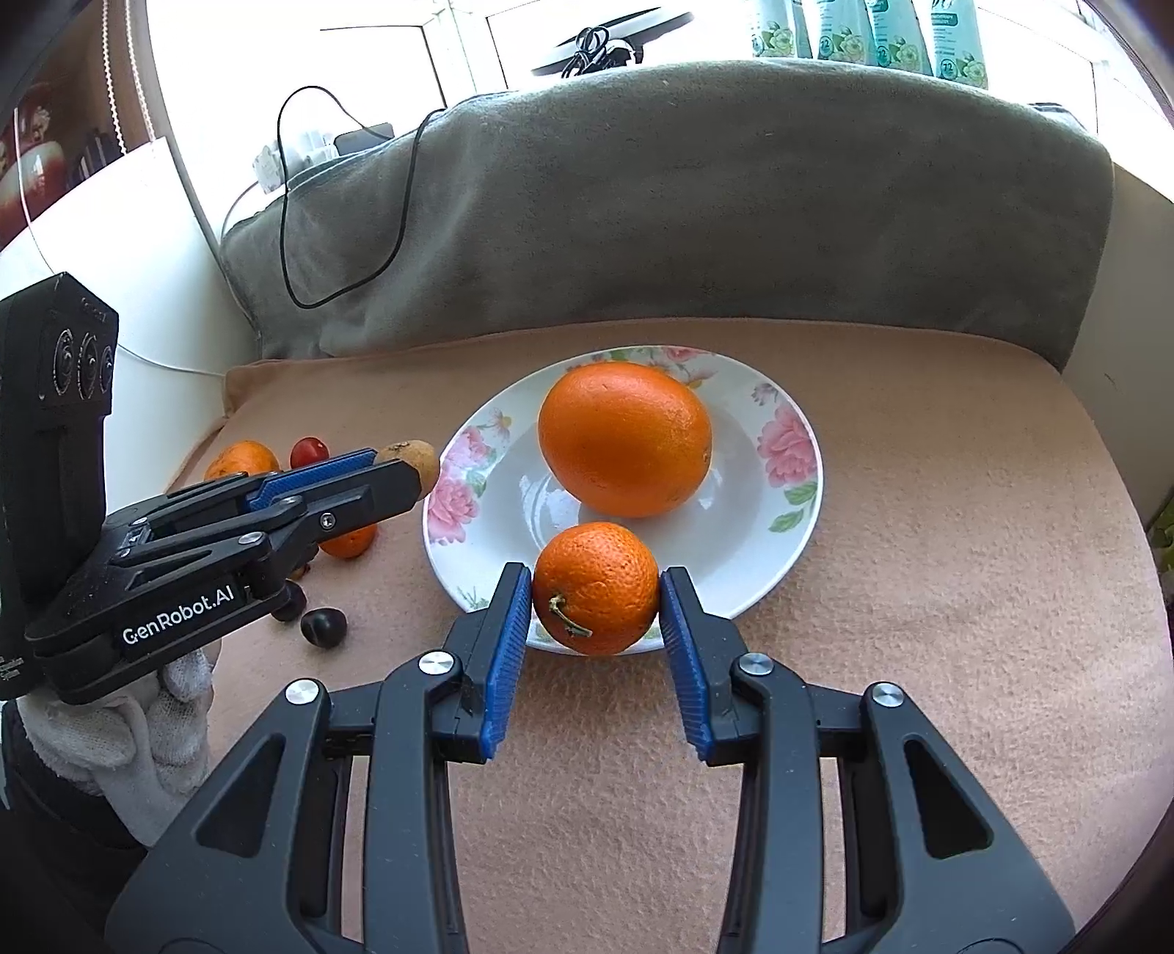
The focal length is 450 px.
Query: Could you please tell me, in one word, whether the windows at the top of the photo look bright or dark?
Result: Bright
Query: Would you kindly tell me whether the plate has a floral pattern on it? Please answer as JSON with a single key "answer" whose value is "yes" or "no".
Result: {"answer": "yes"}
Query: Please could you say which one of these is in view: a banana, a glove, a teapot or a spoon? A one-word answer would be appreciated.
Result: Glove
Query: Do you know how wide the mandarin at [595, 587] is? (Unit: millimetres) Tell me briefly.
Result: About 32 mm across.
